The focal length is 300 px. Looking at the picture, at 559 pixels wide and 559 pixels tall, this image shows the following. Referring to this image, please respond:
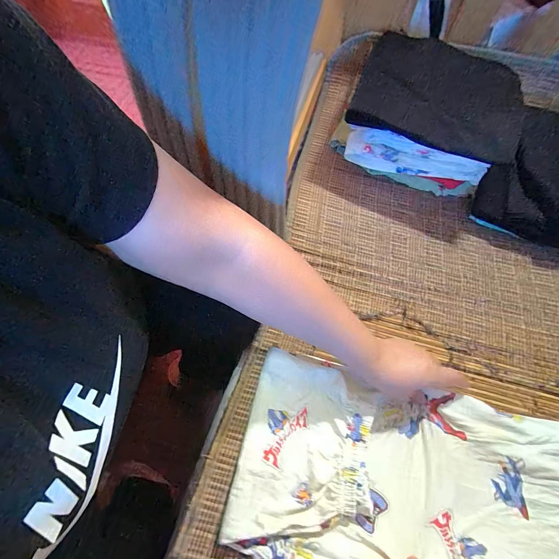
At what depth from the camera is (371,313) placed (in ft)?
1.427

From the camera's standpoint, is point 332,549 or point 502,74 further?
point 502,74

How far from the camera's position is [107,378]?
0.220m

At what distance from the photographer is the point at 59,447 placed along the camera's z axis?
19.6 centimetres

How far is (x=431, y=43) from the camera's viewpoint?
0.485 metres

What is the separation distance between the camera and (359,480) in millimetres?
336

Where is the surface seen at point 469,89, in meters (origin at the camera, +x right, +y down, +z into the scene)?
(0.330, -0.328, 0.521)

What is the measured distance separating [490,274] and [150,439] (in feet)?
1.979

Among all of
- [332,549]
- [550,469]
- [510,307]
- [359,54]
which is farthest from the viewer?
[359,54]

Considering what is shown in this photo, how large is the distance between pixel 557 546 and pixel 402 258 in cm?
37.0

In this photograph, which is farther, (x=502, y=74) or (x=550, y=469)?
(x=502, y=74)

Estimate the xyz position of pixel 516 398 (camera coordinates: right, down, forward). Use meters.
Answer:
(0.313, 0.157, 0.396)

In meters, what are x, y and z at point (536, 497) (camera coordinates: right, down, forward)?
(0.296, 0.252, 0.347)

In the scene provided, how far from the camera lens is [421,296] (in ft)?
1.476

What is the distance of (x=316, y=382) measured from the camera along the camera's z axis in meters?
0.379

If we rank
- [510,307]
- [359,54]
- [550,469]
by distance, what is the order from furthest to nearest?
[359,54] → [510,307] → [550,469]

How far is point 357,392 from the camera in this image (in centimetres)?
37.8

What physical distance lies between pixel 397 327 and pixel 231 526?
1.024 feet

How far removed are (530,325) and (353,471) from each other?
33.1 centimetres

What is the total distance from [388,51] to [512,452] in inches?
24.60

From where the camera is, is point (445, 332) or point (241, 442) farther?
point (445, 332)

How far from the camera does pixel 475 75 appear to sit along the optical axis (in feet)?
1.651

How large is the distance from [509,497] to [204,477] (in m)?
0.352
